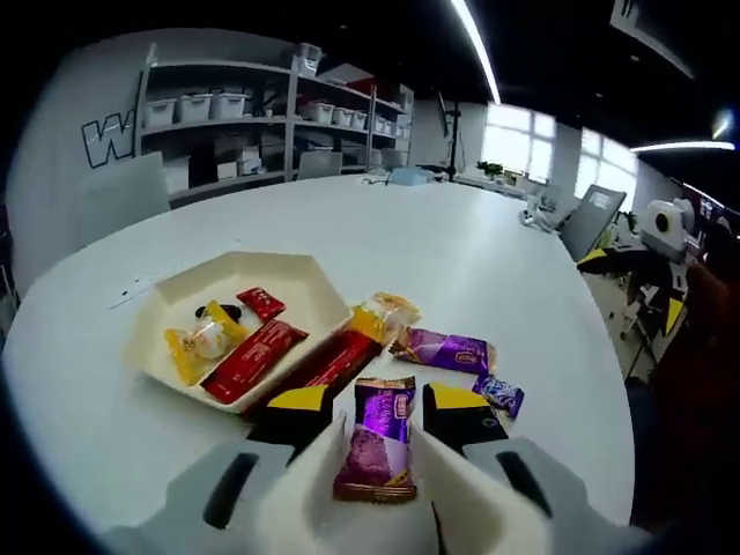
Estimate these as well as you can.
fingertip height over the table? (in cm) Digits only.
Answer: 4.2
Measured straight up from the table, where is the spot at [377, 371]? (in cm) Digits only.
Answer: 0.0
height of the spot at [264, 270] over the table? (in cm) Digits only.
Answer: 1.7
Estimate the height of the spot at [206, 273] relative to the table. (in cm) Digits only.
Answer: 2.5
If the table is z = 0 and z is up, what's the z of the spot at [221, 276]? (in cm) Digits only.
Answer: 1.5
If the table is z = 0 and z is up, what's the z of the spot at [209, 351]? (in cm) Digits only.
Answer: 2.0
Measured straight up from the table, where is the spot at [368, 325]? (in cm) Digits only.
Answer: 1.7
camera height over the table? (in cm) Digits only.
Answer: 14.7
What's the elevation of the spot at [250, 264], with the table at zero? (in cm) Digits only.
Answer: 2.1
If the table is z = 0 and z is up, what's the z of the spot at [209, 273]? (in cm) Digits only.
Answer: 2.3
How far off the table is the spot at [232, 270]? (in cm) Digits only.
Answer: 1.6
